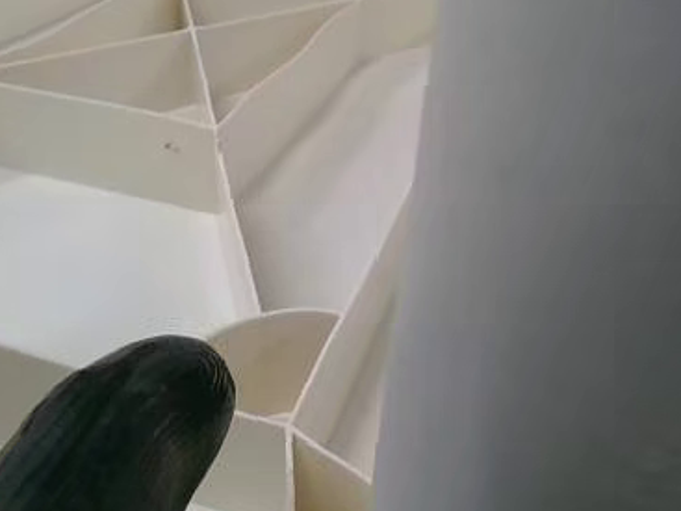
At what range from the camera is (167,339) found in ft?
0.301

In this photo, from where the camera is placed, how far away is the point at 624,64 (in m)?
0.042

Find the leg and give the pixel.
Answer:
[637, 275]

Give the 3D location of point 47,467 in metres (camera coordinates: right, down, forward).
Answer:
(-0.025, 0.018, 0.065)

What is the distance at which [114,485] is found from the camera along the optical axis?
6.7 centimetres

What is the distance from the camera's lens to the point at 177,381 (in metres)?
0.082

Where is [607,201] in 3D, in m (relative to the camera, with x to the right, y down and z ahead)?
(0.017, -0.003, 0.046)

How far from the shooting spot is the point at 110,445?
0.228ft

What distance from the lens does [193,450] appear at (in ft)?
0.259

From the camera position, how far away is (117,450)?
7.0 cm

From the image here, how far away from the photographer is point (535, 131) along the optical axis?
0.150ft
